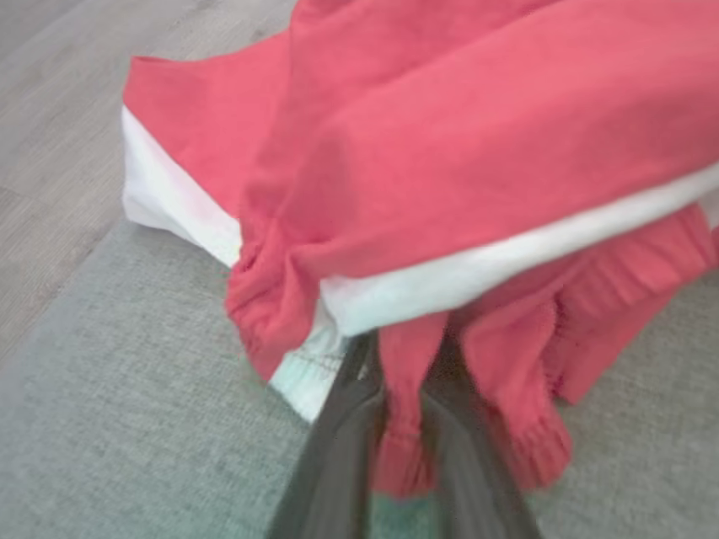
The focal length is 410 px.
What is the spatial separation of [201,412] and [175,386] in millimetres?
11

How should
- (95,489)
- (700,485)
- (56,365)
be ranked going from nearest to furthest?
(700,485), (95,489), (56,365)

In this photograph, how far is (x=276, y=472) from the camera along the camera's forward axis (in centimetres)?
9.6

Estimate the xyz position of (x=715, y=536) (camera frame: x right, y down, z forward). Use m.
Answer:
(0.077, 0.058, 0.076)

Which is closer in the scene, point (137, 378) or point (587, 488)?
point (587, 488)

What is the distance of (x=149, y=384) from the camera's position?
11.4 cm

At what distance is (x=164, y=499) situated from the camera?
0.097 m

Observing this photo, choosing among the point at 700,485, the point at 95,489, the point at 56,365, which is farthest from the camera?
the point at 56,365

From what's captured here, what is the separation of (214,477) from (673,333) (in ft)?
0.400

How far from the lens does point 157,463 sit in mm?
102

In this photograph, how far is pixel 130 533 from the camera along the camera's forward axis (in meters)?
0.095

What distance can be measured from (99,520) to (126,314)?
0.056 metres

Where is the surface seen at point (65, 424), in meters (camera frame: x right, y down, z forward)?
(-0.079, 0.041, 0.113)

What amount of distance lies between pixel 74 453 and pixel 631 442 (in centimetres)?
13.9

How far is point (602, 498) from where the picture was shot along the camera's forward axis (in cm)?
8.3

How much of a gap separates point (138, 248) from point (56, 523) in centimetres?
8.2

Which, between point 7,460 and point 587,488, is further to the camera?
point 7,460

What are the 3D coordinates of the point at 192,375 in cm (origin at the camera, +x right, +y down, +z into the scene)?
(-4.5, 2.8, 11.3)

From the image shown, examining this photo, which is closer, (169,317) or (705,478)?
(705,478)

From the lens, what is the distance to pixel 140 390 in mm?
114

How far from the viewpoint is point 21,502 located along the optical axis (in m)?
0.103

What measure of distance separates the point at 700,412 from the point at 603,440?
2.6cm

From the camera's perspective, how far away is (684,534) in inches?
3.03
